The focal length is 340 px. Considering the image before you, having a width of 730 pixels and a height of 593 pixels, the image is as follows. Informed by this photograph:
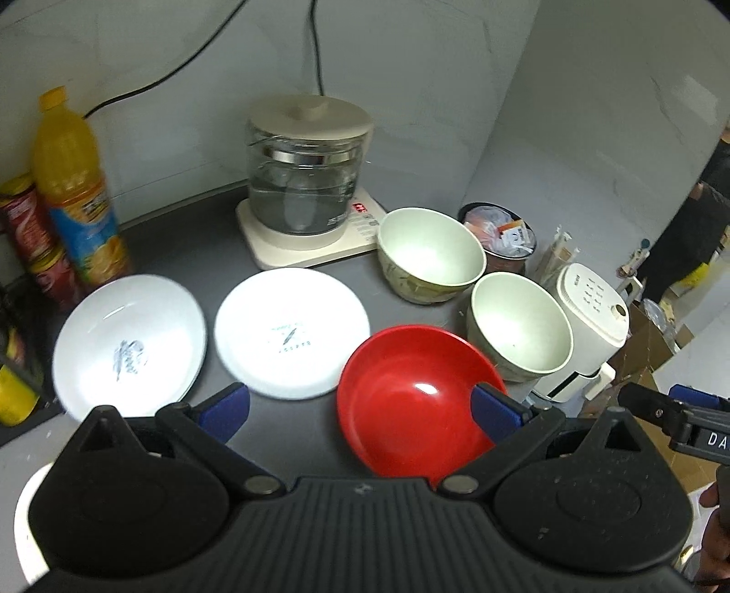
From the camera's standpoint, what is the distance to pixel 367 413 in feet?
1.06

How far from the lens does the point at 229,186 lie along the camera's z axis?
486mm

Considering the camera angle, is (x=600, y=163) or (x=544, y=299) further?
(x=600, y=163)

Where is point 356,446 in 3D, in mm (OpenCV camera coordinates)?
(-5, 115, 252)

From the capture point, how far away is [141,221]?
407mm

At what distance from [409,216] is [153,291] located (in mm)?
356

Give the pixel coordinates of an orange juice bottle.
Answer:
(73, 183)

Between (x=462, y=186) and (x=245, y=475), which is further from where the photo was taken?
(x=462, y=186)

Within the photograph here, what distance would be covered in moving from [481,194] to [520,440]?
1.05 m

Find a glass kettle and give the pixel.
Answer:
(303, 183)

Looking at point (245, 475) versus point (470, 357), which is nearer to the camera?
point (245, 475)

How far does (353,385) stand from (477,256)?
0.831ft

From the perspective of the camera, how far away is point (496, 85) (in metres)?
0.72

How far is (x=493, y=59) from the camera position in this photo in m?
0.63

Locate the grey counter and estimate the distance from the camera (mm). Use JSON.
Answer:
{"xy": [191, 247], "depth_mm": 451}

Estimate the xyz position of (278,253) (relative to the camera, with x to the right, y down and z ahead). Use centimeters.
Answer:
(-10.8, -6.0, 43.8)

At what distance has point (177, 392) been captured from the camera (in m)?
0.30

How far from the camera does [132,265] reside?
387 mm

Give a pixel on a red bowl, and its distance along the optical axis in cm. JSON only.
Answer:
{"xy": [417, 397], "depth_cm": 34.8}

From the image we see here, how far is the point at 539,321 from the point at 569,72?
0.70 metres

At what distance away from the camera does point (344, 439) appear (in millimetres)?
326
